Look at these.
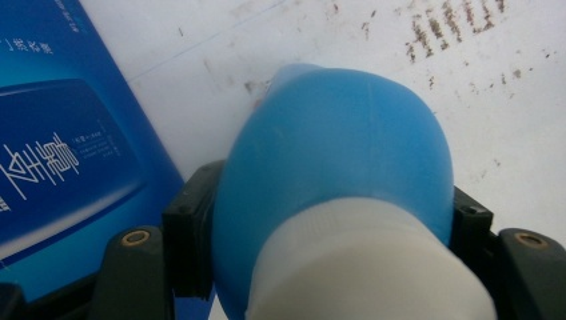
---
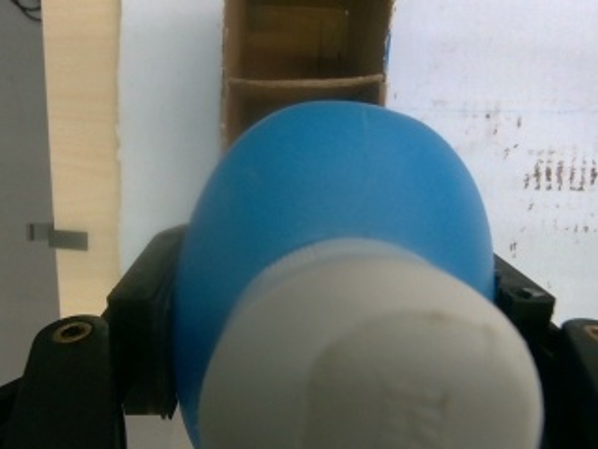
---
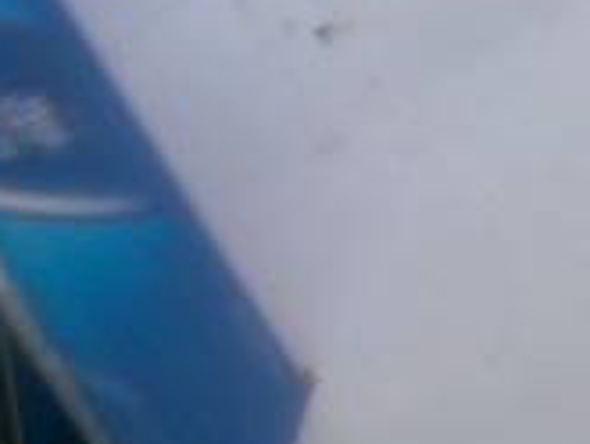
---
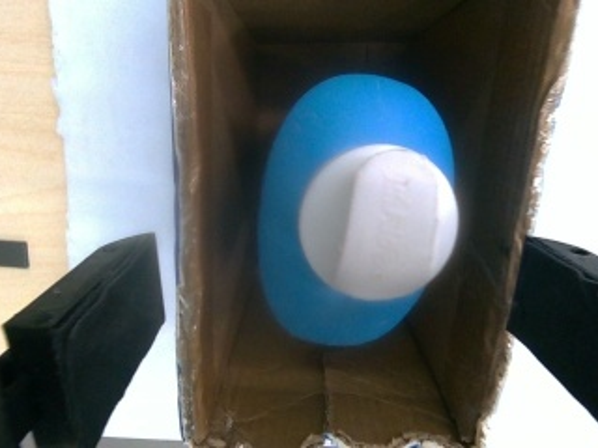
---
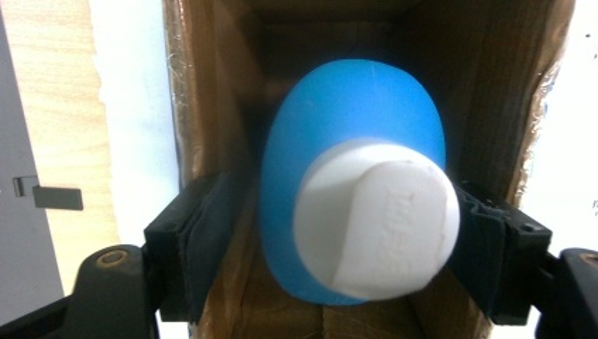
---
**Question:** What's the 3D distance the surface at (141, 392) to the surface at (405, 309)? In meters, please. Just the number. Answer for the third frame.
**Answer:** 0.152

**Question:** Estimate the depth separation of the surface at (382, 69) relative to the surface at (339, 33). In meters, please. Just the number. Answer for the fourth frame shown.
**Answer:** 0.035

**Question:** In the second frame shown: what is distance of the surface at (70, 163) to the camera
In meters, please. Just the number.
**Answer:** 0.423

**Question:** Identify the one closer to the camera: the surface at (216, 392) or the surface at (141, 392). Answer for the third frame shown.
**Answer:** surface at (141, 392)

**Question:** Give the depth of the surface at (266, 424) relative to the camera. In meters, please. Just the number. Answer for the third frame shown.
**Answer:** 0.241

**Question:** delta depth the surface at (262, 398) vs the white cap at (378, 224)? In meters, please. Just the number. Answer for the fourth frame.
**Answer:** 0.079

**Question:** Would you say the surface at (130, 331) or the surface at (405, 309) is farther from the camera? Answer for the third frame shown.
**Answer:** surface at (405, 309)

